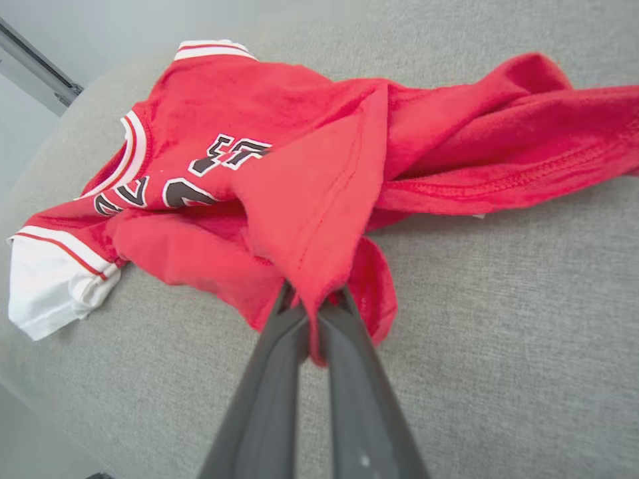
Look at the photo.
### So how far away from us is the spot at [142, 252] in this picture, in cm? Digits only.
20.3

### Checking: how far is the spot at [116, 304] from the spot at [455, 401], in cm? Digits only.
25.4

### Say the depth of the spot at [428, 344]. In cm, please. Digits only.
15.9

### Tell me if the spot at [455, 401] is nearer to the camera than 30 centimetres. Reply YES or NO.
YES.

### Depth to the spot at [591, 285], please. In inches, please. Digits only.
5.7

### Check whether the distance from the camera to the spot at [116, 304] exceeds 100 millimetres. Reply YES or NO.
YES.

